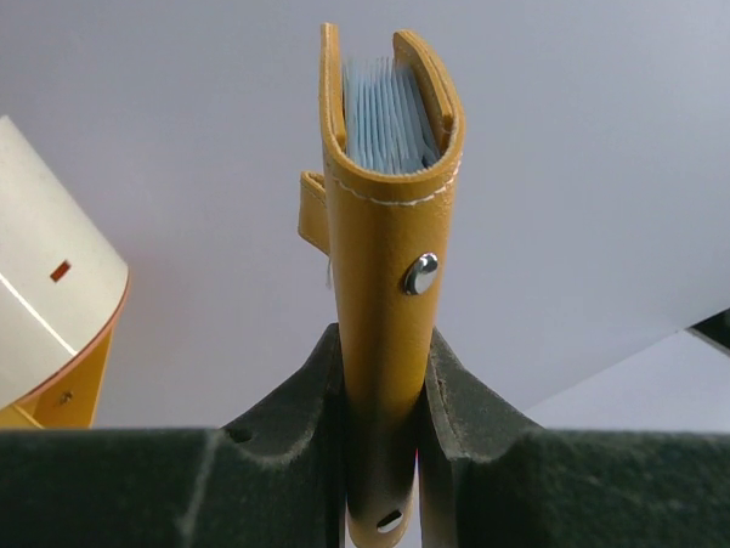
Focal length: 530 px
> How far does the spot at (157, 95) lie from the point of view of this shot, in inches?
23.0 in
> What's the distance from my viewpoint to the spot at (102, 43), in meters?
0.558 m
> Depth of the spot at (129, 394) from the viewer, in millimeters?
692 mm
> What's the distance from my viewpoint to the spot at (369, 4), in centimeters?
59.9 cm
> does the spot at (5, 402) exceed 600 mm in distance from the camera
Nope
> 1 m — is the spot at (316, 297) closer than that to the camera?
Yep
